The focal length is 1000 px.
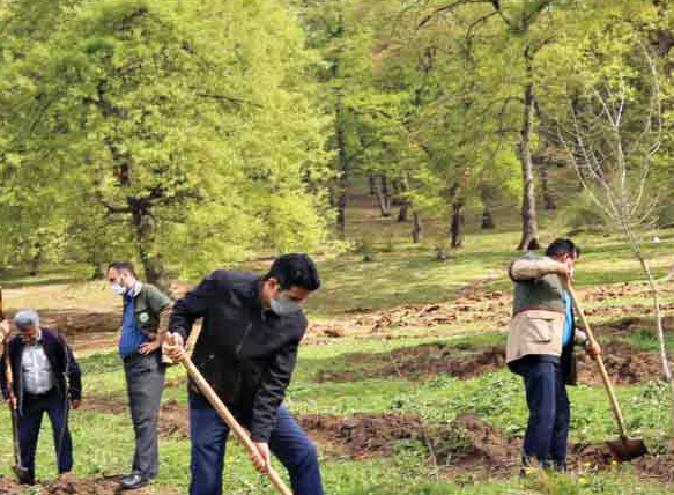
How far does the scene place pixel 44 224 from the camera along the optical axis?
79.1 feet

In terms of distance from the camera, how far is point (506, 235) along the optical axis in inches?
2047

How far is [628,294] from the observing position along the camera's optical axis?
25.2 meters

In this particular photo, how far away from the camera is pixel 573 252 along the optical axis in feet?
28.6

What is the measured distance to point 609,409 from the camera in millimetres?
11989

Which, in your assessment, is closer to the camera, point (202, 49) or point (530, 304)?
point (530, 304)

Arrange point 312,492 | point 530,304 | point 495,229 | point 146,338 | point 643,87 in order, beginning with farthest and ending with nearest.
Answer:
point 495,229
point 643,87
point 146,338
point 530,304
point 312,492

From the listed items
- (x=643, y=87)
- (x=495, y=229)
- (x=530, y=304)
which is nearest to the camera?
(x=530, y=304)

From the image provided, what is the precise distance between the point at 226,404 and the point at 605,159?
9.42 meters

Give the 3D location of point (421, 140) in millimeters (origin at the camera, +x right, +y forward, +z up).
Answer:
(3698, 44062, 4715)

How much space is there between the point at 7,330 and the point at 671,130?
1914cm

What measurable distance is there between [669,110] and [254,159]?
1036 cm

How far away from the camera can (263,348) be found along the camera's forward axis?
6.62 m

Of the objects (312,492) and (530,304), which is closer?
(312,492)

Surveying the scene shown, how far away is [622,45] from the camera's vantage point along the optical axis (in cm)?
2359

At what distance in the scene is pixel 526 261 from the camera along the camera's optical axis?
337 inches

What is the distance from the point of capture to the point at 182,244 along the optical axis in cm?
2421

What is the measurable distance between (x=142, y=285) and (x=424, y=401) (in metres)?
5.00

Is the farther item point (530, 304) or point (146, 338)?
point (146, 338)

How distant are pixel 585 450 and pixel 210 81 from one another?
1649 cm

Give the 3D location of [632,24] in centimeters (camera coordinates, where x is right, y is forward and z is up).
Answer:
(735, 2492, 554)

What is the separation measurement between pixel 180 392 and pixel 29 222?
775 centimetres

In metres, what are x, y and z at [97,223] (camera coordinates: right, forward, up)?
(-5.95, 24.75, 0.59)
